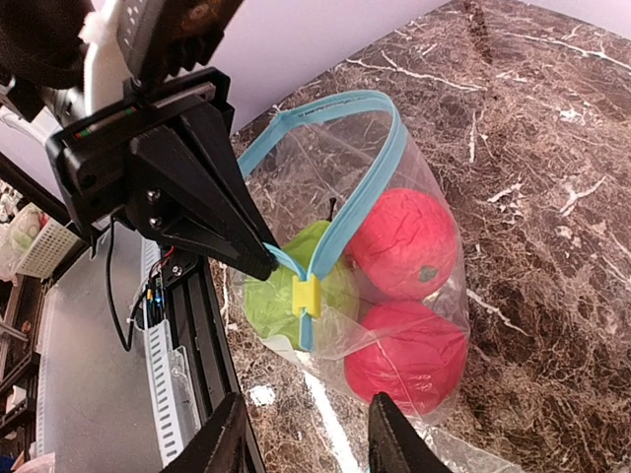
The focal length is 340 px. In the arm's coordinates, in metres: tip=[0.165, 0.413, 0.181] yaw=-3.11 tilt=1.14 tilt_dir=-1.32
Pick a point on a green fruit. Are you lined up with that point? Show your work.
Green fruit: pixel (268, 298)
Going straight down, the gripper lands at: (410, 429)
Error right in the image ≈ -0.039 m
Error up in the image ≈ 0.062 m
Image right, in the arm's axes = (cos(yaw), sin(yaw)) = (cos(-3.11), sin(-3.11)) = (-1.000, -0.032)
Image up, in the arm's axes = (-sin(yaw), cos(yaw)) = (0.032, -1.000)
Move = error right · image right + error up · image up = -0.039 · (-1.000, -0.032) + 0.062 · (0.032, -1.000) = (0.041, -0.061) m
New position = tip + move = (0.165, 0.413) + (0.041, -0.061) = (0.206, 0.352) m
Length of the move = √(0.041² + (-0.061)²) = 0.073 m
Lined up (within 0.02 m)? 0.073 ≥ 0.02, so no
